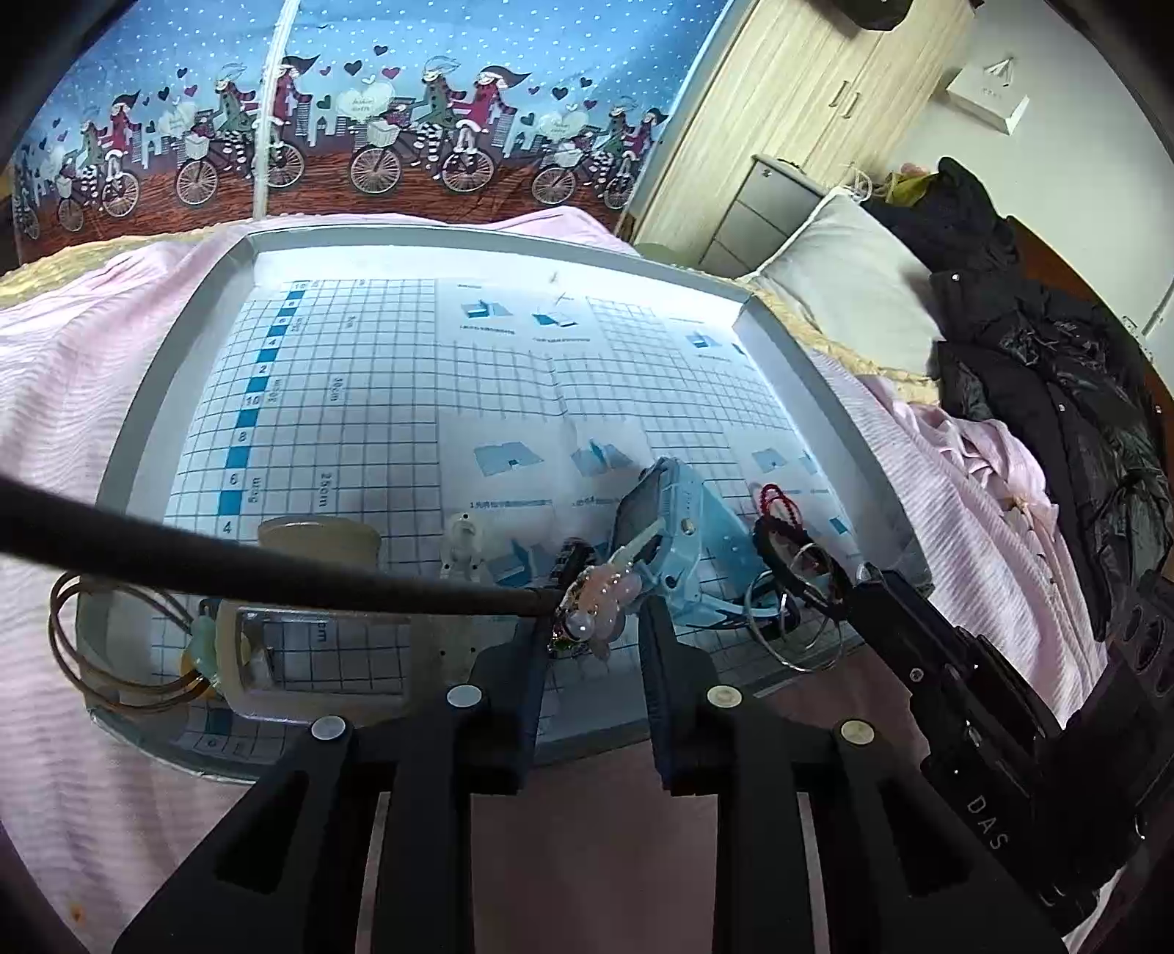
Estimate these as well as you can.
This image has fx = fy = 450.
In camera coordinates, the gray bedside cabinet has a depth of 807 mm.
